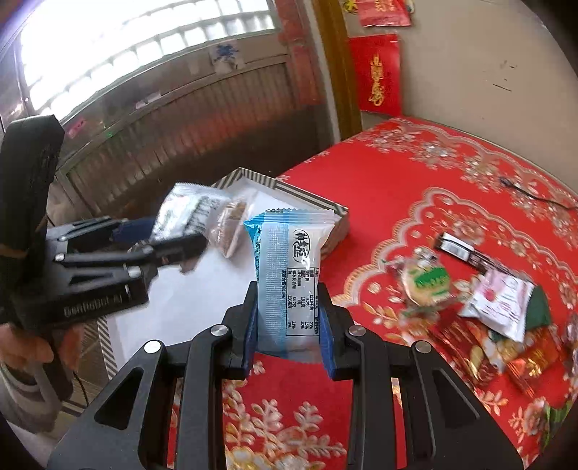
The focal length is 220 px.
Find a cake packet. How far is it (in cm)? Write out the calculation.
Location: (288, 239)
Edge pixels: (275, 356), (291, 209)
Size in pixels = sqrt((291 - 275)**2 + (356 - 209)**2) = 148 px
Real size ~ 7.2 cm
Distance from the camera = focal length * real size / size in pixels = 220 * 7.2 / 148 = 10.7 cm
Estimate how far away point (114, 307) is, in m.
0.080
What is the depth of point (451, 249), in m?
0.195
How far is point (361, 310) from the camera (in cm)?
19.1
